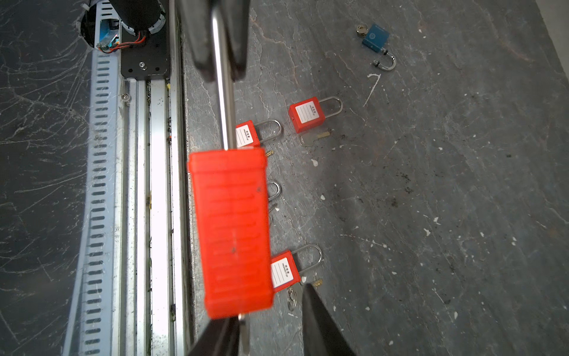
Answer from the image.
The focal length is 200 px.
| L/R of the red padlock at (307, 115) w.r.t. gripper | Right. |
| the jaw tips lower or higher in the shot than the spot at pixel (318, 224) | Lower. |
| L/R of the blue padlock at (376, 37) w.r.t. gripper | Right. |
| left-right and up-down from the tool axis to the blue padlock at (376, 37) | Right by 7 in, then up by 5 in. |
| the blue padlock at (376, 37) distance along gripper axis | 14 in. |
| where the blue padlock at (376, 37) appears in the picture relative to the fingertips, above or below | Above. |
